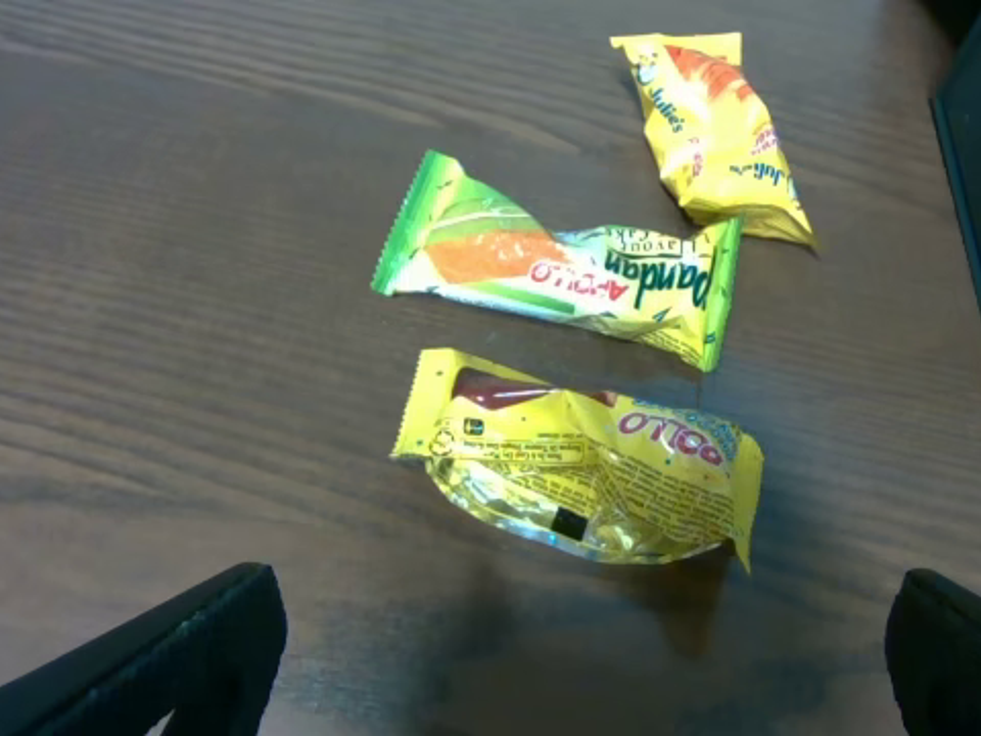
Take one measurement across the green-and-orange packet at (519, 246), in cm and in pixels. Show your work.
Physical size ≈ 12.0 cm
Opposite edges: (396, 217), (730, 297)
Size in the image = √((730 − 396)² + (297 − 217)²) = 343 px
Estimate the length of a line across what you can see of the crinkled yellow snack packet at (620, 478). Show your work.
Physical size ≈ 10.3 cm
Opposite edges: (402, 424), (755, 512)
Size in the image = √((755 − 402)² + (512 − 424)²) = 364 px
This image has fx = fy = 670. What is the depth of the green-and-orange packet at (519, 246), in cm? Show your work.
Distance from the camera = focal length × physical size ÷ size in the image = 670 × 12.0 ÷ 343 = 23.4 cm
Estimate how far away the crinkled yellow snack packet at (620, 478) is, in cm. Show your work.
Distance from the camera = focal length × physical size ÷ size in the image = 670 × 10.3 ÷ 364 = 19.0 cm
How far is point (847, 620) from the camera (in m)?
0.194
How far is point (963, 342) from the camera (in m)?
0.254
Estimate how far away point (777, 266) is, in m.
0.265
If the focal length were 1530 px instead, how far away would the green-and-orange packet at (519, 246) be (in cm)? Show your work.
Distance from the camera = focal length × physical size ÷ size in the image = 1530 × 12.0 ÷ 343 = 53.5 cm
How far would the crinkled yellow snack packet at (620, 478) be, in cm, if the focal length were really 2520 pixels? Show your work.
Distance from the camera = focal length × physical size ÷ size in the image = 2520 × 10.3 ÷ 364 = 71.3 cm
